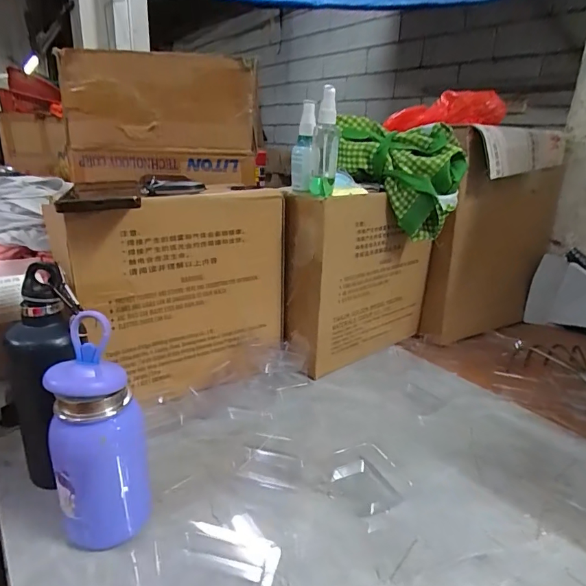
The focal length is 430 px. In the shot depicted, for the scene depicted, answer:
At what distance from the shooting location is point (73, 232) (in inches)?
19.12

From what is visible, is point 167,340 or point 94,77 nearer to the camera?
point 167,340

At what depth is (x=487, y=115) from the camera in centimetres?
73.9

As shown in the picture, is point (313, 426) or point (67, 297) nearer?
point (67, 297)

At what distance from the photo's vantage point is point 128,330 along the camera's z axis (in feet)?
1.796

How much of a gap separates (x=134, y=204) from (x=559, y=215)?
0.888 metres

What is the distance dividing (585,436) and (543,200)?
1.662 ft

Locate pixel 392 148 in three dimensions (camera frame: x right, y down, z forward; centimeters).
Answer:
(15.2, -22.0, 66.1)

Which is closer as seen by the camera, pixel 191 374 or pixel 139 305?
pixel 139 305

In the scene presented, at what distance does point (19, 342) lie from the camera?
40.3cm

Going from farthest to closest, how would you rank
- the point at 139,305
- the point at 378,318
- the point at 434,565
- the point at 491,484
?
the point at 378,318, the point at 139,305, the point at 491,484, the point at 434,565

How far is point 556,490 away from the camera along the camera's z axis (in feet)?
1.547

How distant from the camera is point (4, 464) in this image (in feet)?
1.572

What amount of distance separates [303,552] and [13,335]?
0.332 m

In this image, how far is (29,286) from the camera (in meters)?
0.407

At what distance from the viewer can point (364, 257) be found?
663 millimetres

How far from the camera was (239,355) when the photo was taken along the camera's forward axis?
0.644m

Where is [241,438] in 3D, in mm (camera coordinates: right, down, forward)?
(-63, 178, 534)

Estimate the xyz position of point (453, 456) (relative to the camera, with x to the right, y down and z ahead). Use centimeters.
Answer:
(19.0, 19.3, 51.3)

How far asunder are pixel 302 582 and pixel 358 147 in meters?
0.567

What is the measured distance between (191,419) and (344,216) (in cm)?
34.2

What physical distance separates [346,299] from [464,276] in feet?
0.929

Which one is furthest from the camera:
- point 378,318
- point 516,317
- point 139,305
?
point 516,317
